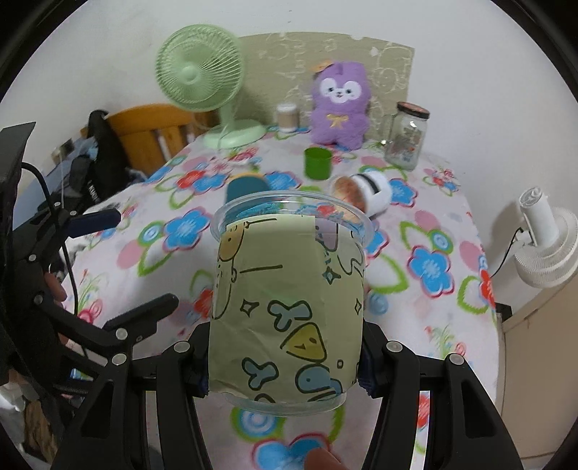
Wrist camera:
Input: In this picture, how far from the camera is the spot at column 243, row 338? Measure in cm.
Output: 6.6
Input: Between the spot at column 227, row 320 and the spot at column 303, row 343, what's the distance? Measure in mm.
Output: 27
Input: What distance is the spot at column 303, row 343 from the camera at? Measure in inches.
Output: 2.5
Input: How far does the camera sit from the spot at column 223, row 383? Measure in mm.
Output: 64
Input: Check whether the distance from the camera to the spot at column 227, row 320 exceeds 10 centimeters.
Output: No
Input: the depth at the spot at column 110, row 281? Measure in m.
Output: 0.262
